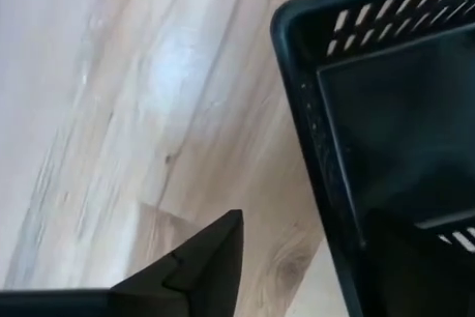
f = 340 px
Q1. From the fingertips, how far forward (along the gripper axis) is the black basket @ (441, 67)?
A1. 0.049 metres

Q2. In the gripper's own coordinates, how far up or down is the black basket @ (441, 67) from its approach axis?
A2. up: 0.046 metres

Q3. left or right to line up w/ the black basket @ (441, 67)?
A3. right

